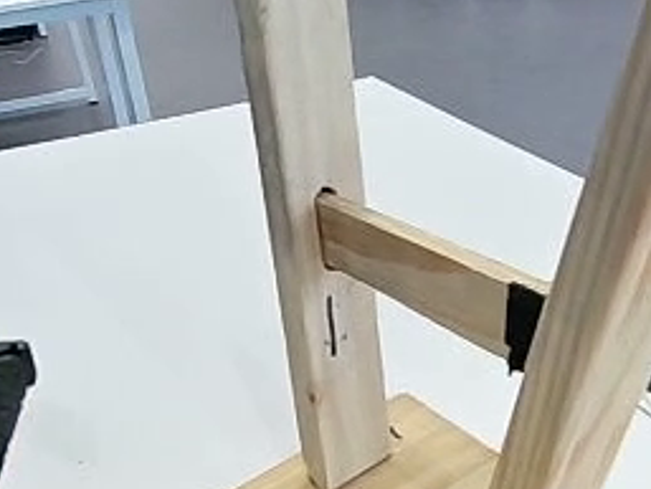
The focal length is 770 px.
how far between the spot at pixel (642, 300) and the upright legs at (302, 178)
Answer:
12.2cm
what is distance of the spot at pixel (328, 183) to the camera
Answer:
26.3cm
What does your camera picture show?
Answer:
It shows a close view of a wooden frame with a crossbar between two uprights, on a white table.
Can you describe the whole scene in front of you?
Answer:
A wooden structure stands on a white tabletop, with two upright wooden pieces joined by a crossbar that has a black band near one end. One upright rises from a flat wooden piece and has a dark mark on its face. Behind the table there is a grey floor and part of a pale blue-grey metal frame.
distance from camera to the spot at pixel (360, 457)?
Answer:
30.8cm
Distance of the upright legs at (302, 178) from the lens?
Answer:
25.6cm
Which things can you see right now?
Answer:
I can see wooden uprights, a wooden crossbar with a black band, a flat wooden piece, a white tabletop, a dark object at the left edge, a grey floor and a pale metal frame.
